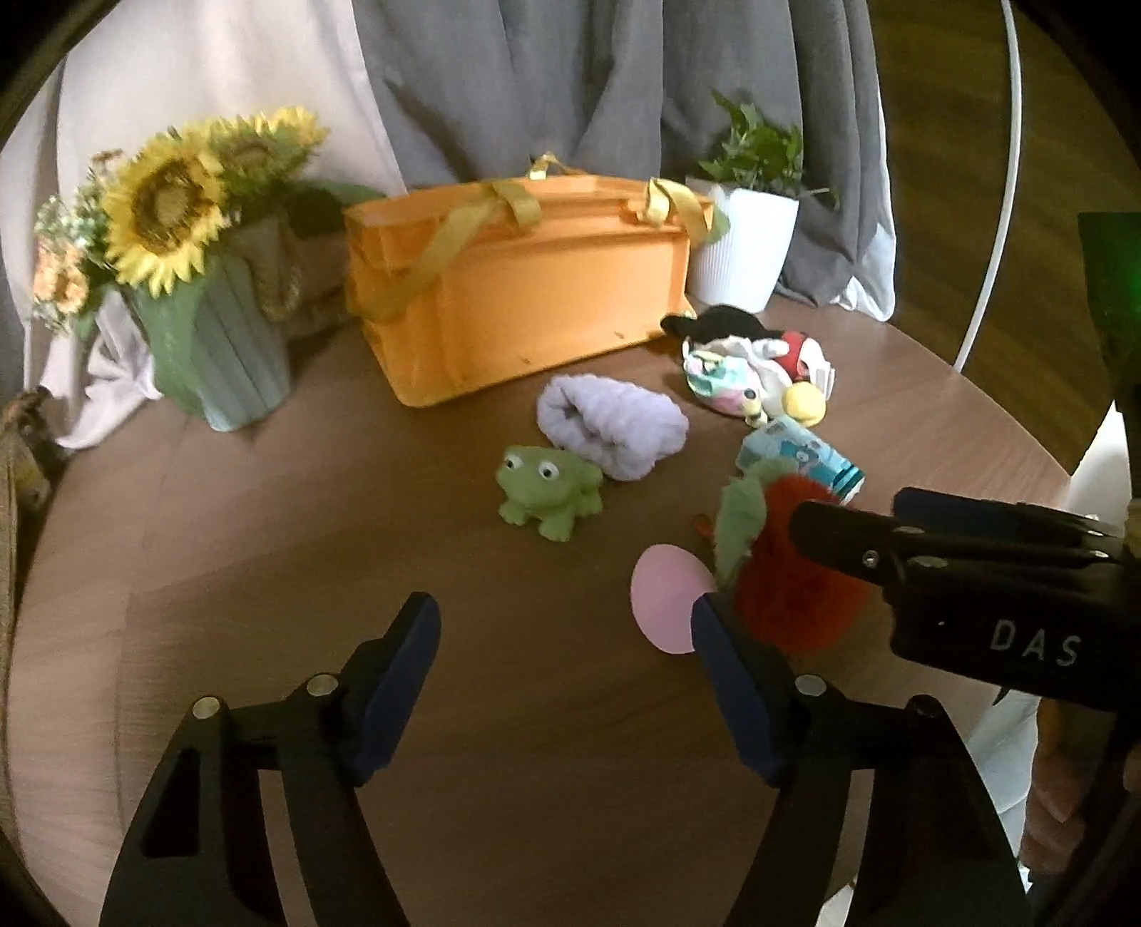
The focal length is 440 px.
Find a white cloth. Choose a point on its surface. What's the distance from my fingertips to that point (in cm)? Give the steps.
Where the fingertips would meet: at (565, 598), depth ≈ 13.1 cm
White cloth: at (620, 426), depth ≈ 23.2 cm
Ahead = object depth − fingertip depth = 23.2 − 13.1 = 10.1 cm
Right of the fingertips ≈ 2.9 cm
Down from the fingertips ≈ -6.6 cm
Total distance = √(ahead² + right² + down²) = √(10.1² + 2.9² + (-6.6)²) = 12.4 cm
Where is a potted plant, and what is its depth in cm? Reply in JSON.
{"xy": [742, 268], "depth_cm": 42.7}
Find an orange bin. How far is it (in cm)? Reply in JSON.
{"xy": [473, 287], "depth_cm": 26.7}
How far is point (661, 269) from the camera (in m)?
0.345
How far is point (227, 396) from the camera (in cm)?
27.6
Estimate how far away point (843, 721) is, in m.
0.060
